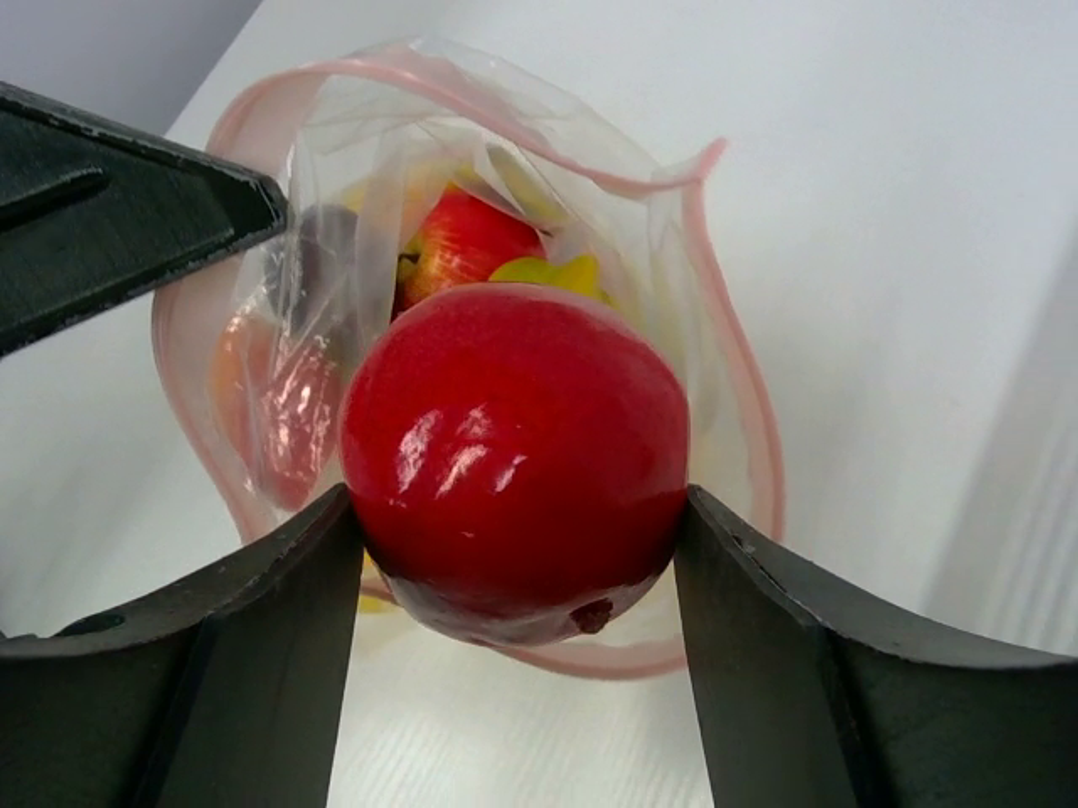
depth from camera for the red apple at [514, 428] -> 0.107 m
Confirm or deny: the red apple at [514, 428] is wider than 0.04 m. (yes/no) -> Yes
